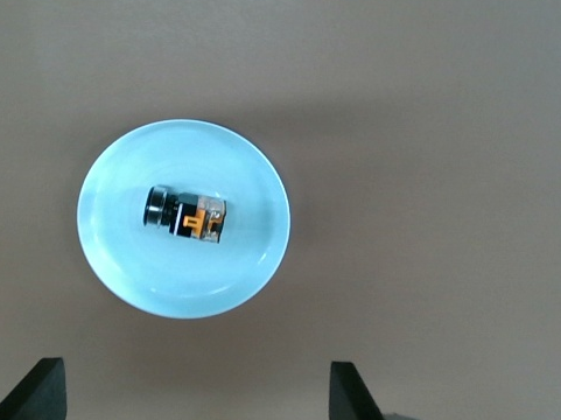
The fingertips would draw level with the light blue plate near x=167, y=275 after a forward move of 0.259 m.
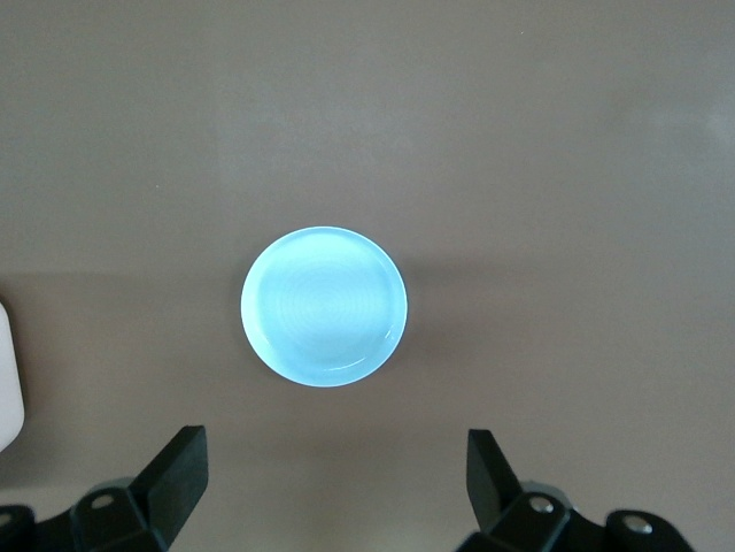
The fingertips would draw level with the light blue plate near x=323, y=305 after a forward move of 0.347 m.
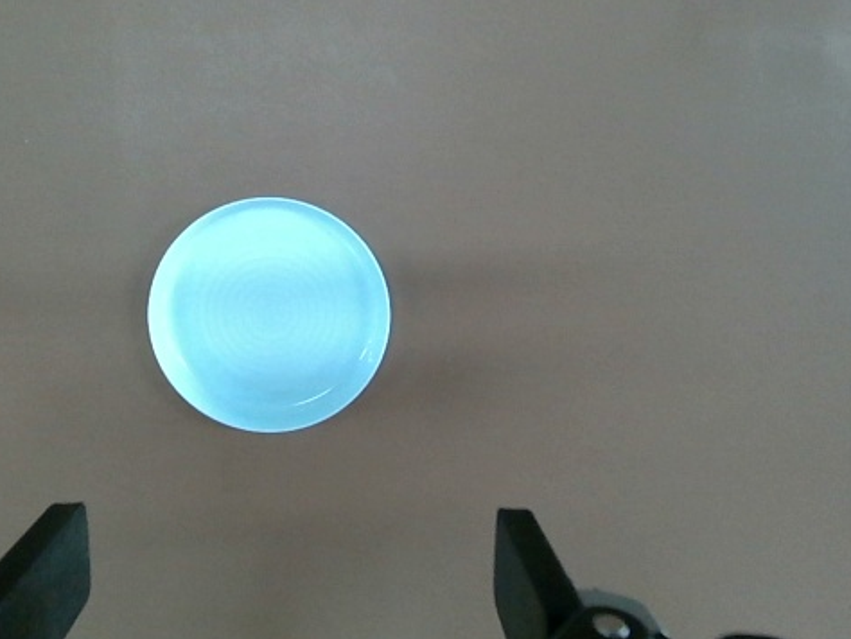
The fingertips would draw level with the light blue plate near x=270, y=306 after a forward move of 0.383 m.
